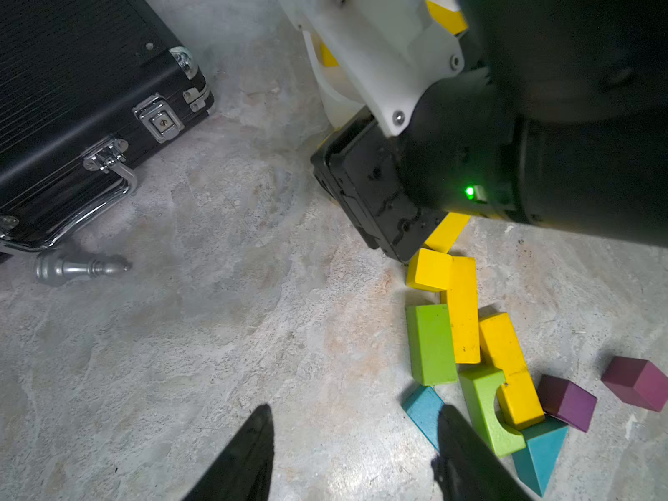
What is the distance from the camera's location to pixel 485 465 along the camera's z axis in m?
0.06

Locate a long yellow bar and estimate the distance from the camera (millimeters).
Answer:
[462, 312], 246 millimeters

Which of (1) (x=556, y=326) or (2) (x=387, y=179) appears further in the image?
(1) (x=556, y=326)

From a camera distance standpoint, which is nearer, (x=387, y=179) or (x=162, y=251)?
(x=387, y=179)

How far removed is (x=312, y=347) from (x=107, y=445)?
0.18 m

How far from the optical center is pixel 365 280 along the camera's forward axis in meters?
0.27

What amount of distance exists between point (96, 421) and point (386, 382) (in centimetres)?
24.1

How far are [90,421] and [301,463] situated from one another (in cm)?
17.5

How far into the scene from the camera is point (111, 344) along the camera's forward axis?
0.833 ft

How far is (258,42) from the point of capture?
31.7 centimetres

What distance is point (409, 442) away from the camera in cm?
23.8

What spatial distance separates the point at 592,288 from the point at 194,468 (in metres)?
0.40

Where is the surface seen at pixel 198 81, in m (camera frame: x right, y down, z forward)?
(-0.115, -0.136, 0.254)

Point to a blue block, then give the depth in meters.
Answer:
(420,405), 0.230 meters

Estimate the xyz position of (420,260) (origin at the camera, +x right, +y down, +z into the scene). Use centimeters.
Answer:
(7.6, 0.9, 24.0)

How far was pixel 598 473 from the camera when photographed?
23.3cm

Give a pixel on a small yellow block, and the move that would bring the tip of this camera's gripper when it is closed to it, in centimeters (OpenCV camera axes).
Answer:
(429,269), offset (7.6, -3.6, 14.5)

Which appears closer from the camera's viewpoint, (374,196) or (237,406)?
(374,196)

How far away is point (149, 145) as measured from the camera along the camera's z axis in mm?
266

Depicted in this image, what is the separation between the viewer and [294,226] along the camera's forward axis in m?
0.28
